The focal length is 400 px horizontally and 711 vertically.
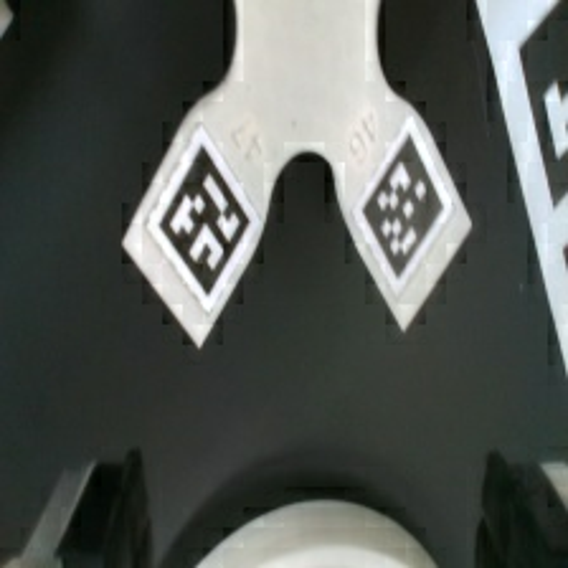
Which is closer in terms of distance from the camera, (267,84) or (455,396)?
(267,84)

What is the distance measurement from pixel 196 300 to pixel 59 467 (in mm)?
99

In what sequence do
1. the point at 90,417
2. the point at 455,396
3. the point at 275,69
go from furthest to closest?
the point at 455,396 > the point at 90,417 > the point at 275,69

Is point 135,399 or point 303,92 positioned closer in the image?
point 303,92

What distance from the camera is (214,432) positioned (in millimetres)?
186

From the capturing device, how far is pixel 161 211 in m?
0.122

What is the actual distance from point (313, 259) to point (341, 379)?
0.037 metres

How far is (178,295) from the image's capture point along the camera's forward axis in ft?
0.420

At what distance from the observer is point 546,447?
0.214m

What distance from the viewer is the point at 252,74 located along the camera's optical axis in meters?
0.115

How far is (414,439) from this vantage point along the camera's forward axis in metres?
0.202

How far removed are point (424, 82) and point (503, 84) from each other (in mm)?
35

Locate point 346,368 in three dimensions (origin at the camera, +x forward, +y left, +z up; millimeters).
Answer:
(189, -27, -24)

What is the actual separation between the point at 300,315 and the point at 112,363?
0.269ft

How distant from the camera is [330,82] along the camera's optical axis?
117 mm

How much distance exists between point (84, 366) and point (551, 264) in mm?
214

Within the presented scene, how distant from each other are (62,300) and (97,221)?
0.025 metres

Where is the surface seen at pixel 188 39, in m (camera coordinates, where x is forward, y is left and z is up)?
(0.150, 0.037, 0.050)

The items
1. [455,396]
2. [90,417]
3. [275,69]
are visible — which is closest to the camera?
[275,69]

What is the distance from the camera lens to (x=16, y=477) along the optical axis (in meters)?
0.178

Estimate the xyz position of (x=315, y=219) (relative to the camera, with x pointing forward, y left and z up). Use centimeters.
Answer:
(17.1, -1.2, 1.4)

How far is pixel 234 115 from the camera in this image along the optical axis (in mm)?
117

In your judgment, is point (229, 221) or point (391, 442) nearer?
point (229, 221)
